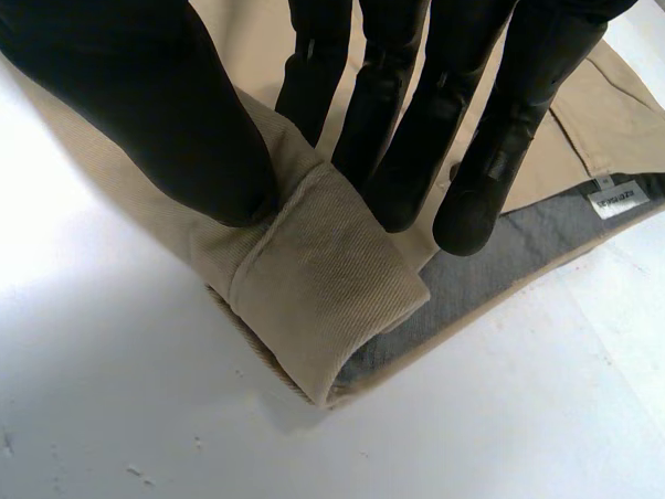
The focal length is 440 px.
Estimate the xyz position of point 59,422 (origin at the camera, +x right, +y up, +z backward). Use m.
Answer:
(-0.070, -0.044, -0.110)

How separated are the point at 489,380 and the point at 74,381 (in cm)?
14.4

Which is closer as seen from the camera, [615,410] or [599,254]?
[615,410]

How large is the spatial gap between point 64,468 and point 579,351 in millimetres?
202

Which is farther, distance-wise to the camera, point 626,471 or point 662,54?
point 662,54

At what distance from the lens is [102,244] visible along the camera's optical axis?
134mm

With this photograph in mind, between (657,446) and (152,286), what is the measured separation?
22.1 cm

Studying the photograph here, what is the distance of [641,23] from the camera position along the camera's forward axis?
496mm

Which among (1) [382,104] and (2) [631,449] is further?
(2) [631,449]

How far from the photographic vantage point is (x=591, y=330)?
210 mm

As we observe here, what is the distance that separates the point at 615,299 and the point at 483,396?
0.115 metres

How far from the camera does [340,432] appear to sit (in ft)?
0.458

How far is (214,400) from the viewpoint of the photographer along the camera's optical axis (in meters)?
0.128

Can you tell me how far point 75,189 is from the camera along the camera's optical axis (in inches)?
5.45

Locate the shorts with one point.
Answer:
(309, 280)

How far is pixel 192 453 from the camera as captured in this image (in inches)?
4.69

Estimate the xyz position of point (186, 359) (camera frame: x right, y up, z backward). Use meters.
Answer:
(-0.043, -0.033, -0.129)

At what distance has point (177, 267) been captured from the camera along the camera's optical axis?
0.140 metres
